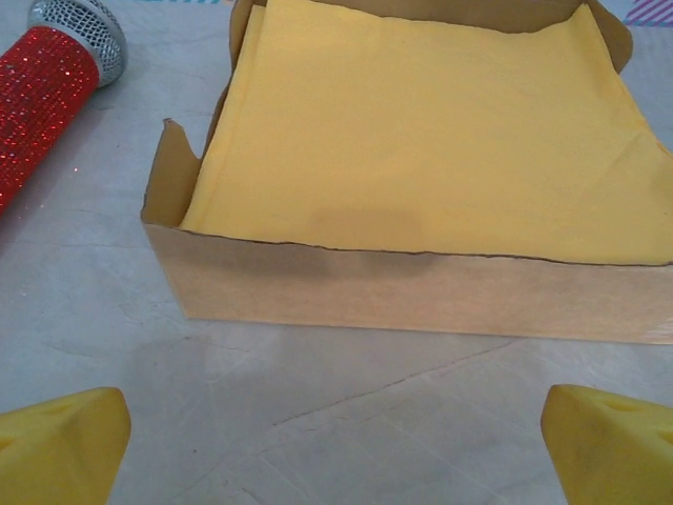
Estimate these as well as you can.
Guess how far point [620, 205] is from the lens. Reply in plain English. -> 17.3 cm from the camera.
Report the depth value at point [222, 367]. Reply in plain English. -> Maybe 15.3 cm.
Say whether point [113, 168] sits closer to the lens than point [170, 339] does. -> No.
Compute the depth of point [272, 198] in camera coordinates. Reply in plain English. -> The camera is 16.8 cm from point [272, 198].
